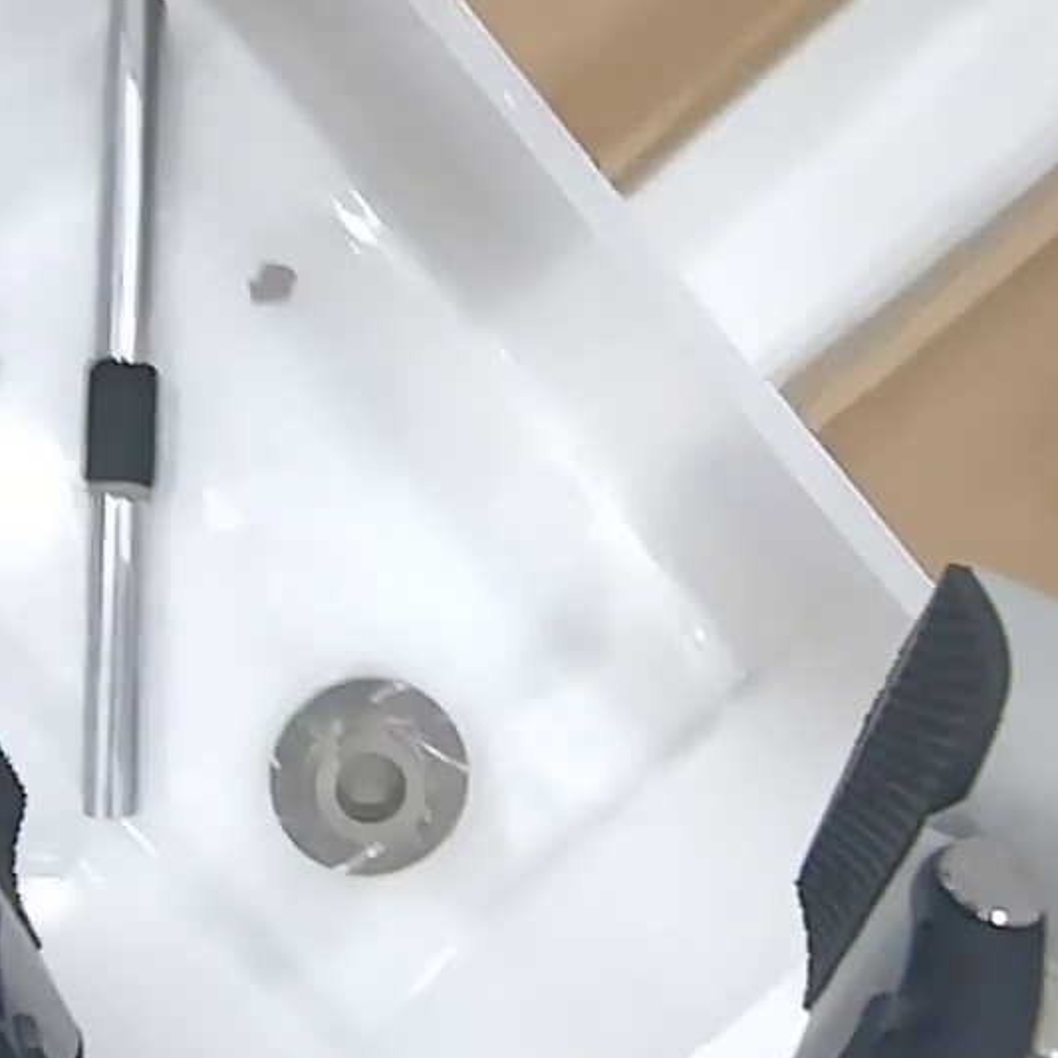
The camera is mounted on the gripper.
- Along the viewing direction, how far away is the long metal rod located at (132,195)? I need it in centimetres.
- Roughly 26.9 centimetres from the viewpoint.
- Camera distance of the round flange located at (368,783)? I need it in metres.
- Close to 0.273 metres.
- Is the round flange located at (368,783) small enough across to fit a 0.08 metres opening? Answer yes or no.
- yes
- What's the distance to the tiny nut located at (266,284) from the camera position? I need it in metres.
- Depth: 0.279 metres.
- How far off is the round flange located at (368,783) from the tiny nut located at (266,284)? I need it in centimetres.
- It comes to 14.6 centimetres.
